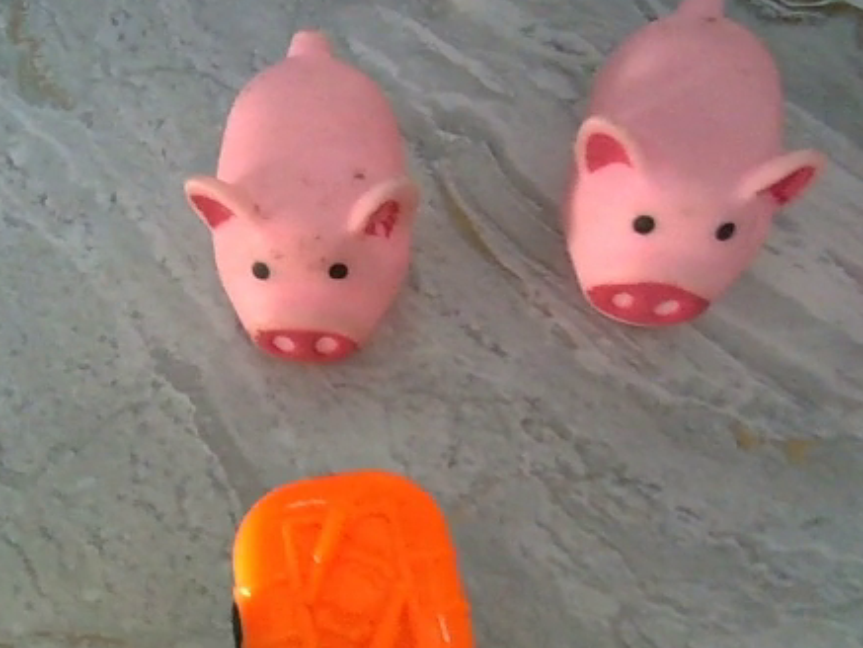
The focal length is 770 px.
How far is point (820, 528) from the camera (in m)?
0.114
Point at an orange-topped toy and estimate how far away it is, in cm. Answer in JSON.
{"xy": [354, 637], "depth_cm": 8.0}
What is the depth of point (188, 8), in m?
0.158
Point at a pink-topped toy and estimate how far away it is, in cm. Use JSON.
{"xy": [311, 200], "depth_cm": 11.0}
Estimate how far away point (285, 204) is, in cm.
11.0
